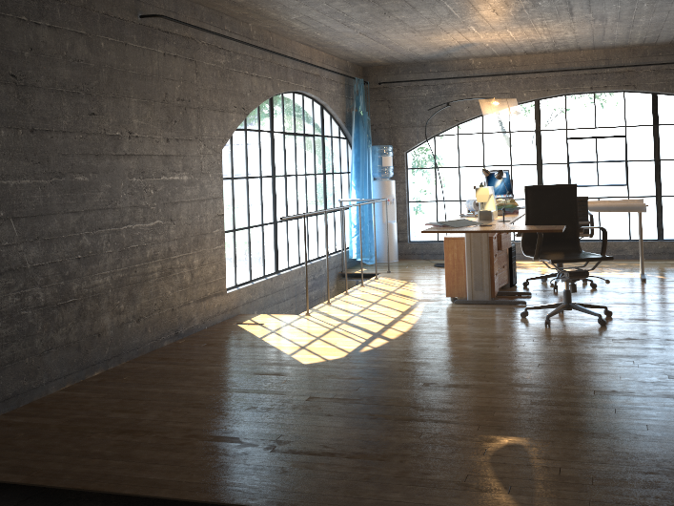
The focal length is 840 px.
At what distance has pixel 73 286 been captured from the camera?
4954mm

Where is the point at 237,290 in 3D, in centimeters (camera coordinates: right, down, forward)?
(-83, 31, 715)

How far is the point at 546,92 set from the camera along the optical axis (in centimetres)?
1016

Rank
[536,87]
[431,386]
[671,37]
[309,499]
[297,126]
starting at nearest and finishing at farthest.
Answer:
[309,499] < [431,386] < [671,37] < [536,87] < [297,126]

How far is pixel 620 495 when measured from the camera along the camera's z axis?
10.2 ft

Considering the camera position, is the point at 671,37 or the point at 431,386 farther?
the point at 671,37

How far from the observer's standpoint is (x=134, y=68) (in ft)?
18.1

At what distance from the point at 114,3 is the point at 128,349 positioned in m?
2.24

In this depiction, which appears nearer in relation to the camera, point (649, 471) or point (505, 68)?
point (649, 471)

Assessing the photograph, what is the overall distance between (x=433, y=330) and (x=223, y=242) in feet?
6.13

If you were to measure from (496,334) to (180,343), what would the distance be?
7.28 ft

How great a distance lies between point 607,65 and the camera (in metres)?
9.92

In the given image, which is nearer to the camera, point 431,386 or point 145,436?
point 145,436

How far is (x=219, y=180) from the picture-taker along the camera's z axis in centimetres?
679

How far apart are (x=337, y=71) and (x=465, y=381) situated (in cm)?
585

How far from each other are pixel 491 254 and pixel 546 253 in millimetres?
731

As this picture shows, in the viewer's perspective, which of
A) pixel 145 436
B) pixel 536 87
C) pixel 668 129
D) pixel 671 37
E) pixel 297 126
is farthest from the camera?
pixel 297 126

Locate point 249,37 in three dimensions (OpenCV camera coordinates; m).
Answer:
(-0.78, -1.91, 7.33)

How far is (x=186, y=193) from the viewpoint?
246 inches

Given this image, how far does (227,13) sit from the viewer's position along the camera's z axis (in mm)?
6824

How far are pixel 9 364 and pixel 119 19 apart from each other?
2.29m

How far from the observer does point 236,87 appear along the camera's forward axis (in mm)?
7091

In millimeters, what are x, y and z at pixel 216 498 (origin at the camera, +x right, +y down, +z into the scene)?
(-441, 892, 3203)
